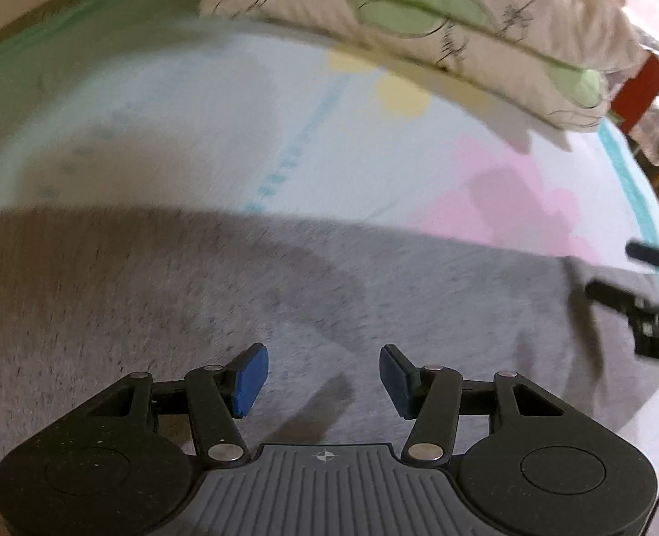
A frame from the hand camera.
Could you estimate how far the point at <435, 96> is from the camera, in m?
Its depth is about 0.351 m.

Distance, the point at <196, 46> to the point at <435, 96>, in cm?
Around 27.9 cm, point to point.

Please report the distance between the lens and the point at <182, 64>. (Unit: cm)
About 28.3 cm.

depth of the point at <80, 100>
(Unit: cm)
I'd estimate 23.1 cm.

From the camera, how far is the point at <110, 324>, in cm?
About 15.0 cm from the camera.

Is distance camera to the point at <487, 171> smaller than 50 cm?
Yep.

